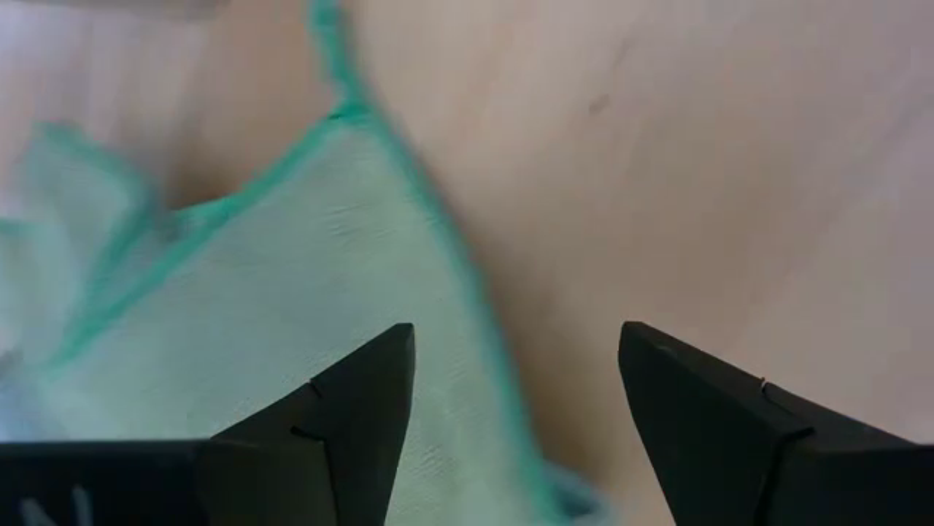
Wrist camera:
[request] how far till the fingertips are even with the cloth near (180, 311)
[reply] ~3.9 centimeters
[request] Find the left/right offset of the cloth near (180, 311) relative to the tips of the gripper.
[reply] left 10.3 centimeters
